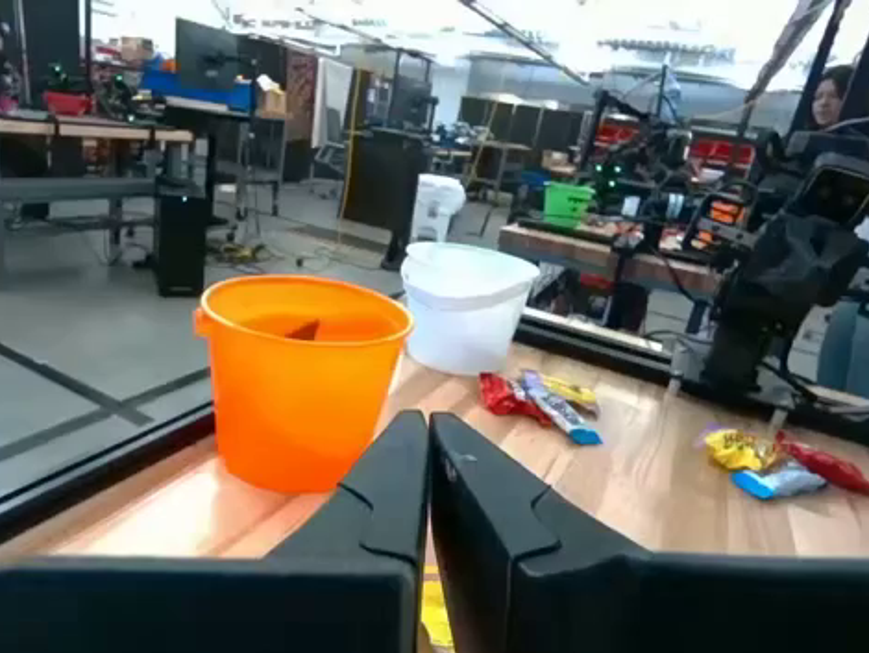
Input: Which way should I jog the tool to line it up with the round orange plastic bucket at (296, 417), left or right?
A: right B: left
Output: B
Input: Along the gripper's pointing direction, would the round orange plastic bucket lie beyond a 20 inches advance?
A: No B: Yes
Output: A
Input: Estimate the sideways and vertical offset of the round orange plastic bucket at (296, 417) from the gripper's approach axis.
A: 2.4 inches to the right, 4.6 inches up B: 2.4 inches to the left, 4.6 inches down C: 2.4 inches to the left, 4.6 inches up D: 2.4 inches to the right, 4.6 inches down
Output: B
